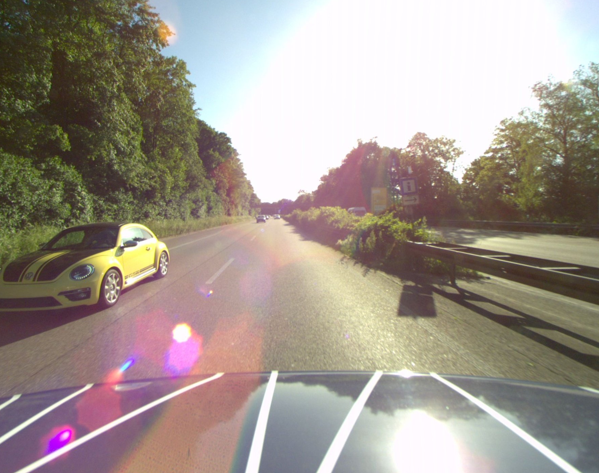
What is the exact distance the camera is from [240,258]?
39.1 feet

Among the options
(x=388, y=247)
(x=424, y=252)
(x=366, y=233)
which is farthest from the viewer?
(x=366, y=233)

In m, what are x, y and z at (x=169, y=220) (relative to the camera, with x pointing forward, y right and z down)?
(26.66, -11.67, -1.44)

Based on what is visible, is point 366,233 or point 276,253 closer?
point 366,233

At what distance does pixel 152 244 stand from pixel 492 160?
63.2 meters

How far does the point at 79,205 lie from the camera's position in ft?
52.0

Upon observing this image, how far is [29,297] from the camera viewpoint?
14.5 feet

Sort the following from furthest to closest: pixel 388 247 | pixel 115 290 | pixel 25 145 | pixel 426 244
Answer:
pixel 25 145
pixel 388 247
pixel 426 244
pixel 115 290

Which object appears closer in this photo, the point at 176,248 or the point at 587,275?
the point at 587,275

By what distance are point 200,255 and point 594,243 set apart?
1962 centimetres

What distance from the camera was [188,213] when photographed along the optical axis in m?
36.5

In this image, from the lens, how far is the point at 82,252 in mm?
6582

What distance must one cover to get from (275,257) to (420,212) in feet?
121

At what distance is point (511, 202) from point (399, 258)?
28.3 m

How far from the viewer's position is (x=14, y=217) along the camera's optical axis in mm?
12208

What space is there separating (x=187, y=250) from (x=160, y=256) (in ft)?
24.6

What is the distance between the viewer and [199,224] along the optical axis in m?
32.5

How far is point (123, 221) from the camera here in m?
21.2

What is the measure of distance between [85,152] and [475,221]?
112 ft

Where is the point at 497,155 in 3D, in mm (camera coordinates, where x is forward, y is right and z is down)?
(55240, 33792, -14174)

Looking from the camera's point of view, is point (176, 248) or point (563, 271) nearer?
point (563, 271)

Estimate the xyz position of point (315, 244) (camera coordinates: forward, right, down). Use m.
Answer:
(16.16, 0.76, 0.39)

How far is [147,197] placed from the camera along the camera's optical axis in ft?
87.4
